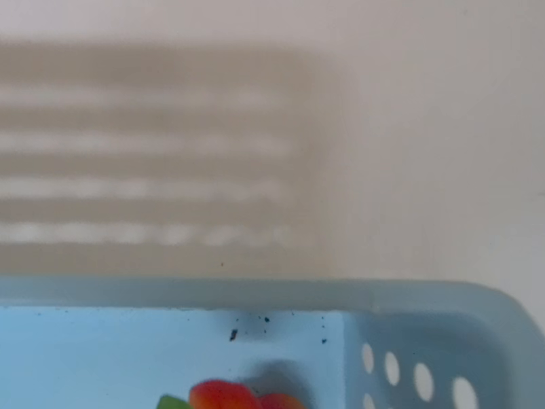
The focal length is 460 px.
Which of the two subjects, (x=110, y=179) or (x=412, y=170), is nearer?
(x=110, y=179)

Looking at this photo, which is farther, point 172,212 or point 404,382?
point 172,212

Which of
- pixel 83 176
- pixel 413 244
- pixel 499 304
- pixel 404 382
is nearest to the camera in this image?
pixel 499 304

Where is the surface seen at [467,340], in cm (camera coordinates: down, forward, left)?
(2.8, 11.1, -4.1)

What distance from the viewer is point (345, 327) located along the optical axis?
0.548 feet

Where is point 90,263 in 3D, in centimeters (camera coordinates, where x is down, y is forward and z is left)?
(2.0, 15.7, 6.7)

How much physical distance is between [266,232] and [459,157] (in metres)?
0.082

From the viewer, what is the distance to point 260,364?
16.2cm

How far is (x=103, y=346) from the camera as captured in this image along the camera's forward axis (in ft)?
0.502

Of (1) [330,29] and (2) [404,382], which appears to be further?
(1) [330,29]

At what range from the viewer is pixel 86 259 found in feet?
0.514

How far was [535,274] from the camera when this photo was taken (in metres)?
0.196

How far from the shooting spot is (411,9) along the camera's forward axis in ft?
0.678

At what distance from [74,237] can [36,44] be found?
75mm

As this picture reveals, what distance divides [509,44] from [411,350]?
141mm

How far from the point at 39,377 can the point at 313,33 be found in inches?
6.41

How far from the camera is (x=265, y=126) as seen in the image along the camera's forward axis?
18.0 centimetres

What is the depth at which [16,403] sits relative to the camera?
14.5cm

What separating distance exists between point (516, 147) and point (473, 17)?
54mm

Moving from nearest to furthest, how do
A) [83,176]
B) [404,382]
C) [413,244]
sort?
[404,382], [83,176], [413,244]

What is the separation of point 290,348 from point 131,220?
7.1 cm

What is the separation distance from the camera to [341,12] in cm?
19.9

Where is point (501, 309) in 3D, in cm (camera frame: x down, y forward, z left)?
(1.9, 10.0, -4.3)
